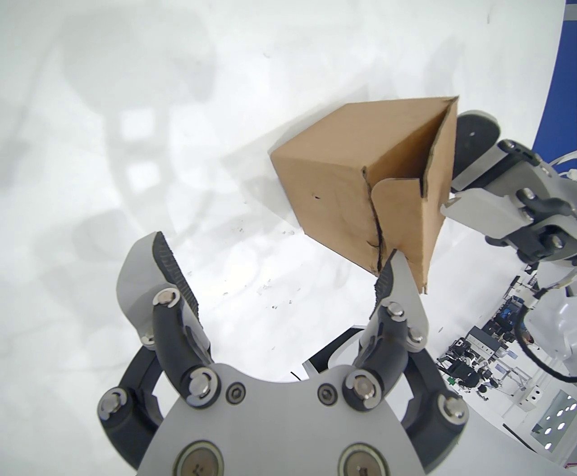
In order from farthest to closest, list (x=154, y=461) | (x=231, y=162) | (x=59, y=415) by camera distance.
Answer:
(x=59, y=415) > (x=231, y=162) > (x=154, y=461)

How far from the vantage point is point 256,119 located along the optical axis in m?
0.14

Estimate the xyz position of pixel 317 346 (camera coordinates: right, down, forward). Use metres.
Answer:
(0.058, 0.162, 0.336)

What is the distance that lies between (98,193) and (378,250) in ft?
0.55

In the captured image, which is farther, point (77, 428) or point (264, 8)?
point (77, 428)

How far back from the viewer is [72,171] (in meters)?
0.11

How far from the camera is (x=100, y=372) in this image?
0.558 feet

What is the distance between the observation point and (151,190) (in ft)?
0.43

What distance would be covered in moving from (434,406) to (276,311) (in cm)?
19.3

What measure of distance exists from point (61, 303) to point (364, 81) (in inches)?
10.68

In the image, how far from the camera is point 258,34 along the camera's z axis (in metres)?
0.12

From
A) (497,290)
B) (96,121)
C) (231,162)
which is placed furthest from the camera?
(497,290)

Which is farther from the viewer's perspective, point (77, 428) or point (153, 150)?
point (77, 428)

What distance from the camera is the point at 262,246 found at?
194 mm

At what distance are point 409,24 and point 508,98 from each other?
26.2 centimetres

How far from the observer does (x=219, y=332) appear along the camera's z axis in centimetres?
21.7

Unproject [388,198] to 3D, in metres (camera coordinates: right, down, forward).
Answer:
(0.051, -0.022, 0.101)

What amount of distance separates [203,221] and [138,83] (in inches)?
3.39

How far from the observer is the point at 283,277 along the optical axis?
226 mm

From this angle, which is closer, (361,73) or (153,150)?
(153,150)

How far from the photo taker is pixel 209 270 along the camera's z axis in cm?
17.8

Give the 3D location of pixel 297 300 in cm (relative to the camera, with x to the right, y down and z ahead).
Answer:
(2.0, 6.8, 25.6)

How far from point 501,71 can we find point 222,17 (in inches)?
14.31
